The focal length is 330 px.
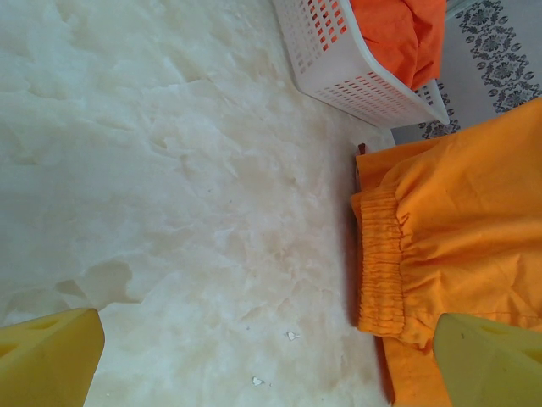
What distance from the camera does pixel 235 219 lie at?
0.273 metres

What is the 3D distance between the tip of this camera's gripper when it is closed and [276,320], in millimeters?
185

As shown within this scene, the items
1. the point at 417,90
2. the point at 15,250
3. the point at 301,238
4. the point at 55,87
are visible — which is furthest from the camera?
the point at 417,90

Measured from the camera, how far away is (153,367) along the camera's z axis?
0.615 feet

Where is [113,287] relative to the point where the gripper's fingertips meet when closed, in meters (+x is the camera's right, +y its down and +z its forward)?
(-0.086, 0.011, 0.092)

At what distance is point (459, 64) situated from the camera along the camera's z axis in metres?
0.652

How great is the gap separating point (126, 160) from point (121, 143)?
0.040ft

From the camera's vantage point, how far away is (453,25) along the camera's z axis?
662 mm

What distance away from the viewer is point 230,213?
0.271 m

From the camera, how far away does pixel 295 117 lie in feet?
1.304

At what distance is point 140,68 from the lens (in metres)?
0.250

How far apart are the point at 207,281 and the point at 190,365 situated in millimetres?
54

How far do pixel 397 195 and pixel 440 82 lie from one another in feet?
1.501

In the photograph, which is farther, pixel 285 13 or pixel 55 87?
pixel 285 13

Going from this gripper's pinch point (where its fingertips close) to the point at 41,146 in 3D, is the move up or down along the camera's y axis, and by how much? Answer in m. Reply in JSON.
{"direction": "up", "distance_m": 0.067}

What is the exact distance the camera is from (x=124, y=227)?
0.660ft

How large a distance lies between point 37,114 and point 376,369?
37.3cm

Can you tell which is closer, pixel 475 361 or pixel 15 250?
pixel 475 361

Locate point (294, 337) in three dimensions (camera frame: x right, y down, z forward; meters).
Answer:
(0.024, 0.110, 0.278)

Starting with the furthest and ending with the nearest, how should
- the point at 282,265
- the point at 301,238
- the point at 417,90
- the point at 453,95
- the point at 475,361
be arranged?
the point at 453,95 → the point at 417,90 → the point at 301,238 → the point at 282,265 → the point at 475,361

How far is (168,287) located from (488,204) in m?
0.304

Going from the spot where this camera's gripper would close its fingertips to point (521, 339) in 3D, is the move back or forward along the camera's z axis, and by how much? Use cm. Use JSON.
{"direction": "back", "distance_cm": 2.0}

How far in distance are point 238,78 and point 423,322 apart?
300 mm

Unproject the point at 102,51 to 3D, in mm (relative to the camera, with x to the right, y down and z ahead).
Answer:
(-113, -108, 230)

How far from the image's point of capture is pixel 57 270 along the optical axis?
6.62 inches

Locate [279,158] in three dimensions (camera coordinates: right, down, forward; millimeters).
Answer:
(15, -50, 347)

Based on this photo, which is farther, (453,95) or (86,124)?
(453,95)
